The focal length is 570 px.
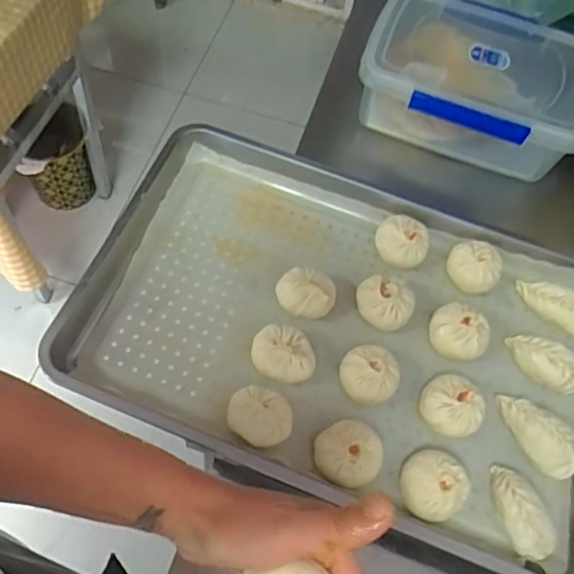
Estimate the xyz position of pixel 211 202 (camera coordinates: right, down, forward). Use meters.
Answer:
(-0.100, -0.110, 0.752)

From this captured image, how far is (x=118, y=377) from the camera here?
624 mm

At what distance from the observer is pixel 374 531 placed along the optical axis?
31.0 centimetres

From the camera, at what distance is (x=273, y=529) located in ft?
1.009

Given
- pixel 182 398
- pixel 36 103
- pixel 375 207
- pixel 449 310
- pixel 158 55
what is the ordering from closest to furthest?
pixel 182 398 → pixel 449 310 → pixel 375 207 → pixel 36 103 → pixel 158 55

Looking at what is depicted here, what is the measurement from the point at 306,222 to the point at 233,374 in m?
0.233

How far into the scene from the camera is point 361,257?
2.406 feet

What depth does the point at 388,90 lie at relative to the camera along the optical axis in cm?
78.9

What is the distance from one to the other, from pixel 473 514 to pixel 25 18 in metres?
1.063

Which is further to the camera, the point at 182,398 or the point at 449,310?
the point at 449,310

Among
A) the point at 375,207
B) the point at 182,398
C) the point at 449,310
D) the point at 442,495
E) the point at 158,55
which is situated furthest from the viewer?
the point at 158,55

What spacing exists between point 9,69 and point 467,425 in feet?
3.184

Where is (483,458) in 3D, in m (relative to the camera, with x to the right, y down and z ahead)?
(0.208, 0.184, 0.622)

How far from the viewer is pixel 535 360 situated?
66.2cm

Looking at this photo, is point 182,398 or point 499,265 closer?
point 182,398

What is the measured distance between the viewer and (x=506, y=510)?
0.571 metres

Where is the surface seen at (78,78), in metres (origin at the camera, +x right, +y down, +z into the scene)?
(-0.483, -0.481, 1.314)

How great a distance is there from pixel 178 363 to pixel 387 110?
45.8 cm

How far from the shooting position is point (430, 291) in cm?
72.0

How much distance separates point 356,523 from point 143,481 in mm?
126

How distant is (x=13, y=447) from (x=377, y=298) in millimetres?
445

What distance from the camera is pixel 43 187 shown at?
5.185 feet

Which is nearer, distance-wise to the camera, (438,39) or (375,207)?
(375,207)
